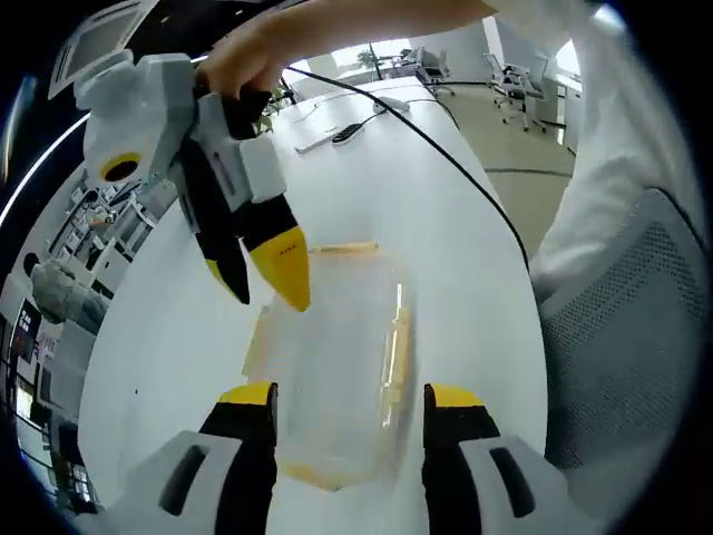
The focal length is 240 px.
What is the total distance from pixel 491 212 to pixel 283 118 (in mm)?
1334

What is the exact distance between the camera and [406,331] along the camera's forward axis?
0.708 ft

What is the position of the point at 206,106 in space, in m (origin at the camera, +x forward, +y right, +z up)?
(0.085, -0.081, 0.093)

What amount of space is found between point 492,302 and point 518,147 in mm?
2375

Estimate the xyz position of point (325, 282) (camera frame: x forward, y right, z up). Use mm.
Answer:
(280, -33, -8)

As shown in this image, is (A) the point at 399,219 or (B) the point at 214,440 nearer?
(B) the point at 214,440

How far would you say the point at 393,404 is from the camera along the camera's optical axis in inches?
7.04

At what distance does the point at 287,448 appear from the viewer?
174mm

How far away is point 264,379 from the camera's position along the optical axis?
0.225 meters

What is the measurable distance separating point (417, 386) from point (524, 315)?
124 millimetres

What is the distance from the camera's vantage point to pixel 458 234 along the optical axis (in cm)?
26.3

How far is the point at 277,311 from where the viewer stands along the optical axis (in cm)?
27.6

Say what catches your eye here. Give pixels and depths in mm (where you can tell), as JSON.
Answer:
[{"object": "clear plastic food container", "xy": [334, 379]}, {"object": "white table", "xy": [167, 334], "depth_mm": 321}]

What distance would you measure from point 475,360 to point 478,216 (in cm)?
18.6

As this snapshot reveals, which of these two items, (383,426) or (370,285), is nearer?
(383,426)

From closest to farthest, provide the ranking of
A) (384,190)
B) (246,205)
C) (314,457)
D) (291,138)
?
(246,205), (314,457), (384,190), (291,138)

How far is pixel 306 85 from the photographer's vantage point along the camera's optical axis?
8.153 ft

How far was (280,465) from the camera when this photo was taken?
16.4cm
